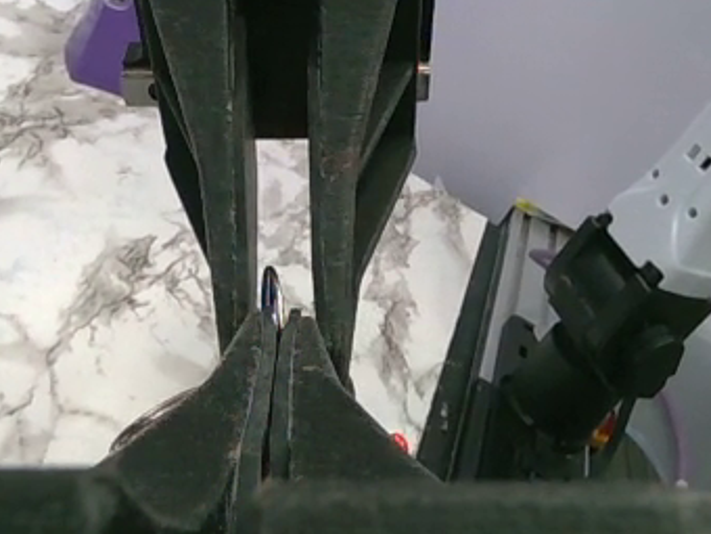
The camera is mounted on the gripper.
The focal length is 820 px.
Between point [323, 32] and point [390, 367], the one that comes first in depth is point [323, 32].
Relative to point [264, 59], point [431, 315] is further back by 16.4 in.
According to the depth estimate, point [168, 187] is 22.4 in from the camera.
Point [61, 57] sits 24.8 in from the camera.
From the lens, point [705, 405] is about 27.6 in away.
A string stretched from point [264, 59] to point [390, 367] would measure 14.5 in.
